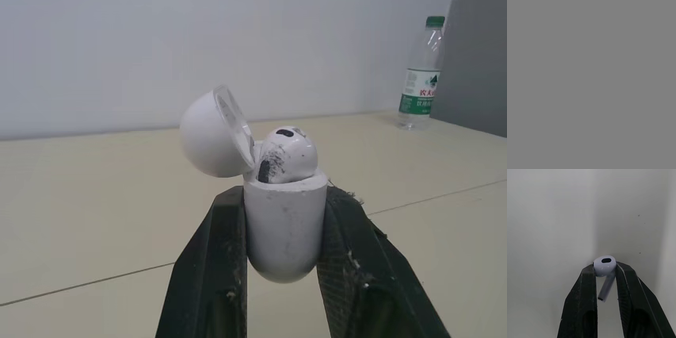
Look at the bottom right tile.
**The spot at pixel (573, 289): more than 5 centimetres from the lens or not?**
Yes.

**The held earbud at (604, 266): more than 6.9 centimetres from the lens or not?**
Yes.

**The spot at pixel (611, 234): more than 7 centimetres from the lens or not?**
Yes.

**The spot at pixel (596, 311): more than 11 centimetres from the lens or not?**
No.

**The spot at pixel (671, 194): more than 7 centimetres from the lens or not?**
Yes.

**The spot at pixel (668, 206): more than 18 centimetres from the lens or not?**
No.

